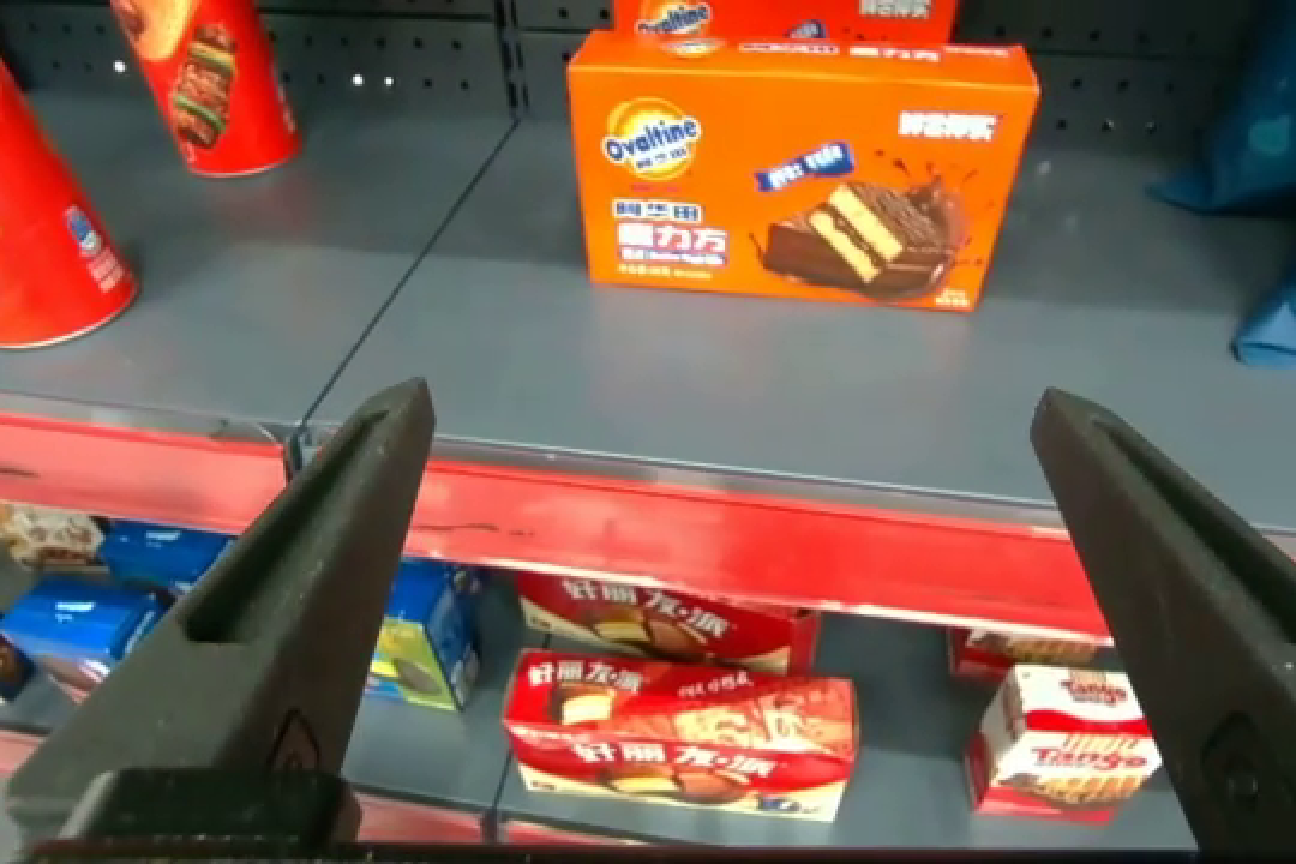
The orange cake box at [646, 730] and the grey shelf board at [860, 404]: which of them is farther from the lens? The orange cake box.
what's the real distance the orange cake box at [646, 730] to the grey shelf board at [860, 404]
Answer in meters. 0.287 meters.
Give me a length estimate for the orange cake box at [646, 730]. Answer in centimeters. 22.9 centimeters.
